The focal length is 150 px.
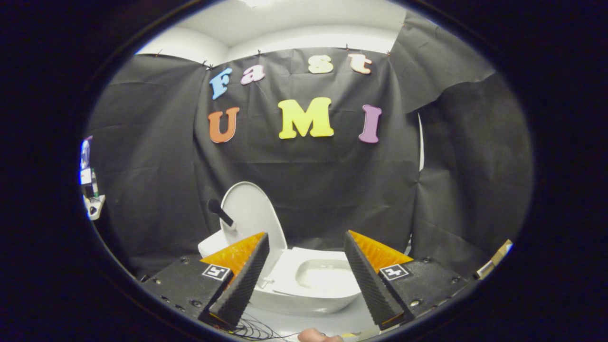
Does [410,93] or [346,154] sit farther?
[346,154]

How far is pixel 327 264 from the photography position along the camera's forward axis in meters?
0.622

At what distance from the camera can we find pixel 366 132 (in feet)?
3.225

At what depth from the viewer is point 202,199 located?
117.9 cm

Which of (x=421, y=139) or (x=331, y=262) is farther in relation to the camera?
(x=421, y=139)

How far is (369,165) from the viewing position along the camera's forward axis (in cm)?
107.7

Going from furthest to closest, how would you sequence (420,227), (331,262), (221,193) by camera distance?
(221,193)
(420,227)
(331,262)

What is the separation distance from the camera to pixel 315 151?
1.106 meters

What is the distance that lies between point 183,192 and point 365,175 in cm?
157.4

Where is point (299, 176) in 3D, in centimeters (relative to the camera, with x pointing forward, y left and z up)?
(116.0, 6.7, -2.7)

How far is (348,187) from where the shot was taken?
44.87 inches

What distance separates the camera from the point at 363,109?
0.962 m

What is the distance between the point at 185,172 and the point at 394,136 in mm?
1771

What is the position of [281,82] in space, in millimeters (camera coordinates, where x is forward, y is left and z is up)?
(1022, 220, 856)

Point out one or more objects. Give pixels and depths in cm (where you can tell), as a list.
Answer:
- pale floor (328,323)
- white ceiling (285,24)
- bowl (323,278): 55.2 cm
- creased black cloth wall (304,190): 117.6 cm
- black handle (220,212)

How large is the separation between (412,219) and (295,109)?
1288 millimetres

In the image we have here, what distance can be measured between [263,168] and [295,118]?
20.24 inches

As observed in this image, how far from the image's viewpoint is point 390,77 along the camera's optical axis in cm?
82.8
